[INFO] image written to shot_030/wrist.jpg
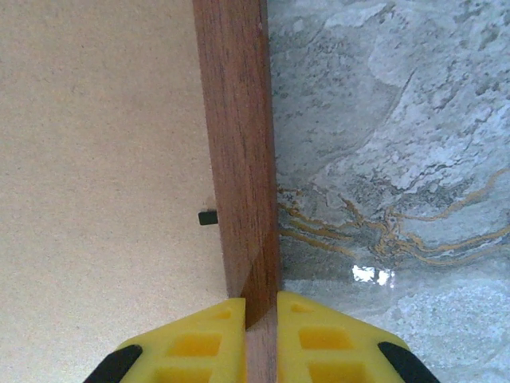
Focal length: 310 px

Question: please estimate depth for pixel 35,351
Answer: From where the picture was taken, pixel 35,351 is about 130 millimeters away.

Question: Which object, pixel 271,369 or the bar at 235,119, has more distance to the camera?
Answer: Ranking pixel 271,369 and the bar at 235,119 by depth, the farther comes out as pixel 271,369.

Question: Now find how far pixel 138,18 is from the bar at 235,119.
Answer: In the real scene, the bar at 235,119 and pixel 138,18 are separated by 39 millimeters, point to point.

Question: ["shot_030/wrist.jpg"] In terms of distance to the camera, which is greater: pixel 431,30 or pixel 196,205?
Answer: Of pixel 431,30 and pixel 196,205, the one with the larger depth is pixel 196,205.

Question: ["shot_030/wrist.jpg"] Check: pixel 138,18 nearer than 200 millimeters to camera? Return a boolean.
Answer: true

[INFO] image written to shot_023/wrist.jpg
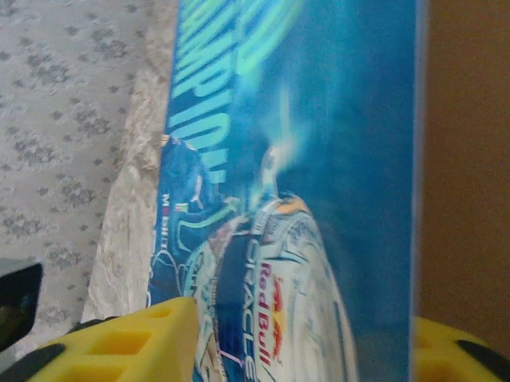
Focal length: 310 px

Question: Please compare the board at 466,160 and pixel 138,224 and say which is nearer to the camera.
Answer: The board at 466,160 and pixel 138,224 differ in depth, and the closer of them is the board at 466,160.

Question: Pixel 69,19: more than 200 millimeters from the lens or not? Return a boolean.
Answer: true

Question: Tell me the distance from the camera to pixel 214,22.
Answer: Looking through the camera, pixel 214,22 is about 249 millimeters away.

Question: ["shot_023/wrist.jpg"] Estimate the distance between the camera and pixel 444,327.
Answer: From where the picture was taken, pixel 444,327 is about 68 millimeters away.

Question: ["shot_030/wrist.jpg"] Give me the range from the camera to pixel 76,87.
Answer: The distance between the camera and pixel 76,87 comes out to 92 millimeters.

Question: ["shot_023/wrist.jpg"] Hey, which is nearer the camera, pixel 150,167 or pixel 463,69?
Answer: Depth-wise, of pixel 150,167 and pixel 463,69, the nearer is pixel 463,69.

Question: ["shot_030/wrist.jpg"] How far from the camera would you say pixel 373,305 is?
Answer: The estimated depth of pixel 373,305 from the camera is 104 millimeters.

